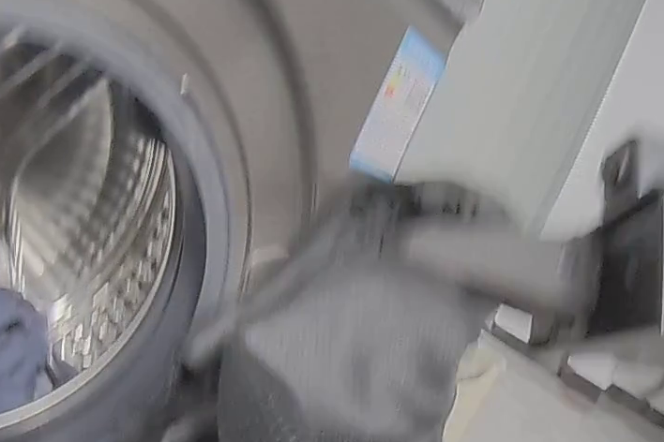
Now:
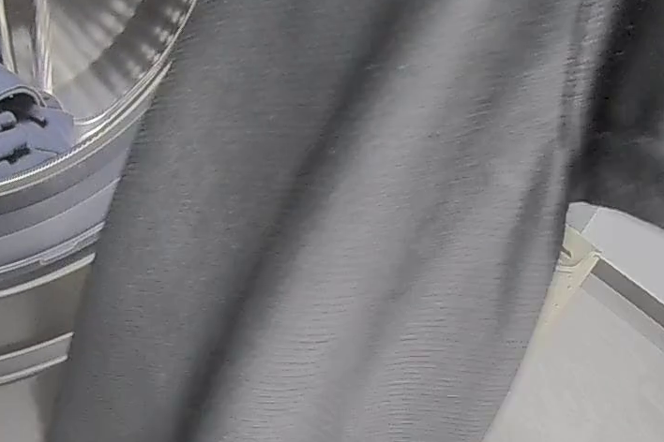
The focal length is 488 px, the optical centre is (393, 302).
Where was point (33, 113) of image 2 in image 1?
[21, 327]
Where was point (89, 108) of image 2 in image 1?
[56, 291]
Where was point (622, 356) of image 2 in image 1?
[542, 432]
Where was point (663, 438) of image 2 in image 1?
out of view
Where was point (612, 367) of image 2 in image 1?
out of view
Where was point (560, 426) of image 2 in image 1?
out of view
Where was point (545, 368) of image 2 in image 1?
out of view
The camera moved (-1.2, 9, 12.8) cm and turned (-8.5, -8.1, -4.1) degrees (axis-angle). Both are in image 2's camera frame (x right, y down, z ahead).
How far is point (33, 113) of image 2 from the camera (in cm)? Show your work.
Match in image 1: (21, 327)
Lens distortion: too large to triangulate
Estimated depth ≈ 32.8 cm
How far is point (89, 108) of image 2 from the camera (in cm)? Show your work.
Match in image 1: (56, 291)
Lens distortion: too large to triangulate
Estimated depth ≈ 42.2 cm
